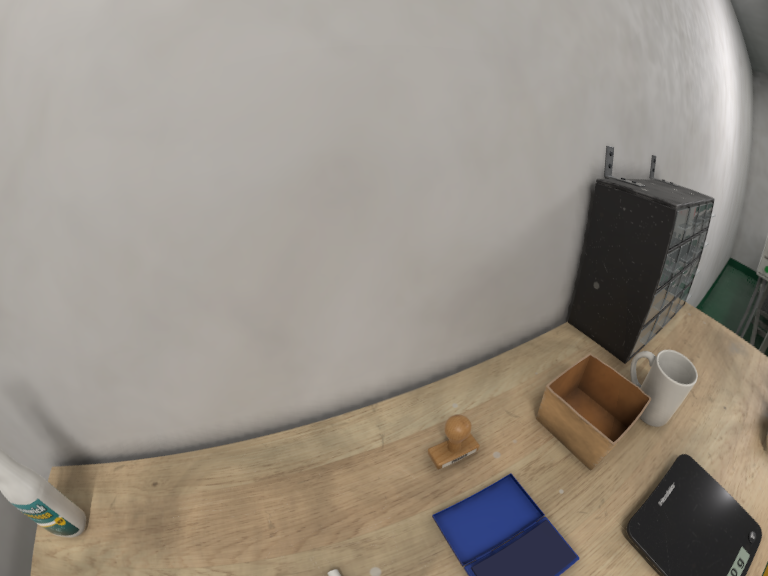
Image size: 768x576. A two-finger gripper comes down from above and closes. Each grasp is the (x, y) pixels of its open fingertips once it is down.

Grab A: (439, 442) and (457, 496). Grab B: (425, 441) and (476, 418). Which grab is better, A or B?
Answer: B

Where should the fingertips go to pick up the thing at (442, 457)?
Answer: [[448, 413], [466, 461]]

